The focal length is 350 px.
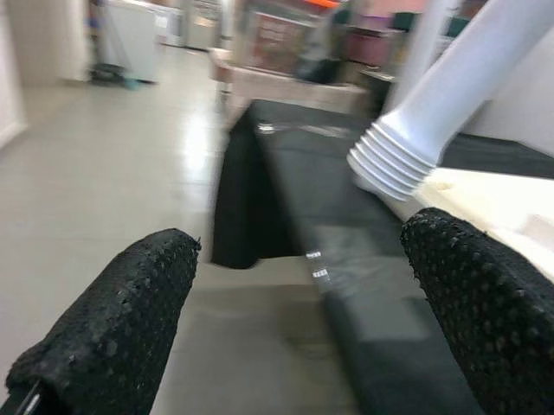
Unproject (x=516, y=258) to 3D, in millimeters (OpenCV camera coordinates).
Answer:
(47, 10, 69)

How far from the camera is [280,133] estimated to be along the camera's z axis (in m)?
0.56

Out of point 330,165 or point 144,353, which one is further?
point 330,165

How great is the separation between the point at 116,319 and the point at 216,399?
0.89 meters

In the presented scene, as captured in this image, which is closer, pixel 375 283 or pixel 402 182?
pixel 375 283

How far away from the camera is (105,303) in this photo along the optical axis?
63 millimetres

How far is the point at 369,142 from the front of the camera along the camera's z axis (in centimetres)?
38.5

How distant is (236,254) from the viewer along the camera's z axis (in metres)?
0.89

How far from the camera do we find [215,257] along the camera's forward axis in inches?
36.86

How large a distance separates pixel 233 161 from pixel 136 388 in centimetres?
76.8

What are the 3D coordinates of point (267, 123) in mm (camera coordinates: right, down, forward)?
(-20, -147, 625)

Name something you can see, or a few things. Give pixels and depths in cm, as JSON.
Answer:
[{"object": "ribbed collar", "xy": [393, 165], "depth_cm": 36.6}]

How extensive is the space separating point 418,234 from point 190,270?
0.06 m

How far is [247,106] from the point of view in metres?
0.81

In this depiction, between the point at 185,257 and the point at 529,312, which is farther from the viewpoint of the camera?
the point at 185,257

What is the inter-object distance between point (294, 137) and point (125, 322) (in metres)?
0.50

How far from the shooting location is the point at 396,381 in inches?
7.78

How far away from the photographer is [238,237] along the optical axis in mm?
863
